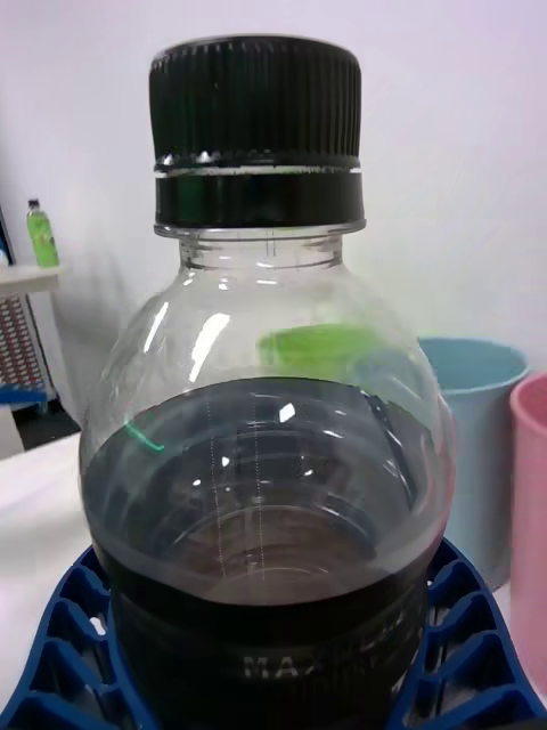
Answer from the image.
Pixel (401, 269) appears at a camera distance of 0.558 m.
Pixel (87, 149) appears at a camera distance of 1.329 m.
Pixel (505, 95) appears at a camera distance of 0.410 m.
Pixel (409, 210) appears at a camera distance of 0.524 m.
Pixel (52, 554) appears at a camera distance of 0.568 m.
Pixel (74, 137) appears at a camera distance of 1.381 m.
